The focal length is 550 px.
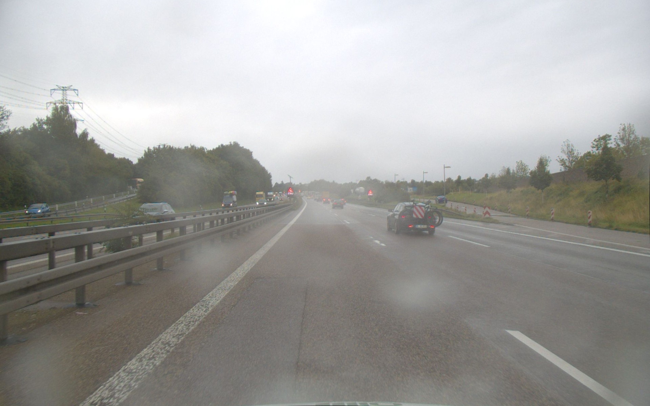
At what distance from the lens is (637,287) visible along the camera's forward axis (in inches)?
392

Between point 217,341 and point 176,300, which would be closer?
point 217,341

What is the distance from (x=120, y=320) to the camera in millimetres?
6985

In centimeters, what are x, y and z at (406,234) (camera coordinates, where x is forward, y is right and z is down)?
(2369, 331, 142)

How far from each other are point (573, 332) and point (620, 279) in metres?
5.31

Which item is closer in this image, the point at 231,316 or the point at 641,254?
the point at 231,316

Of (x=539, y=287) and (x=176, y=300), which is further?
(x=539, y=287)

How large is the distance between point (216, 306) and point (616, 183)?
5424 centimetres

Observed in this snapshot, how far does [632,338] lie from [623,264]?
854 cm

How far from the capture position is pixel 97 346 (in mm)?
5729

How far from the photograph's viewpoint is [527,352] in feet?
18.5

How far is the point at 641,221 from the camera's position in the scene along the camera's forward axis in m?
37.1

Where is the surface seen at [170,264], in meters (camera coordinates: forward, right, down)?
(13.26, -3.88, 1.49)

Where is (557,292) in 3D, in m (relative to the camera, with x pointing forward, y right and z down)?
(9.22, 3.83, 1.49)

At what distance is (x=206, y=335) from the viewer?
6239 mm

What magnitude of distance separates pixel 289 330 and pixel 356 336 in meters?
0.79

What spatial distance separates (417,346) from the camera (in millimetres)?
5848

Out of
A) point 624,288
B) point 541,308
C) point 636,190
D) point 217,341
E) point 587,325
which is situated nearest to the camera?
point 217,341

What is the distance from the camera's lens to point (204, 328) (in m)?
6.50

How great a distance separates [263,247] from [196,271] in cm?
618

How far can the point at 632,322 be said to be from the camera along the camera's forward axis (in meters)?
7.05

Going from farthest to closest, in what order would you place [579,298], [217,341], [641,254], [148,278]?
1. [641,254]
2. [148,278]
3. [579,298]
4. [217,341]

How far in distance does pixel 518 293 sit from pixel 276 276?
4660mm
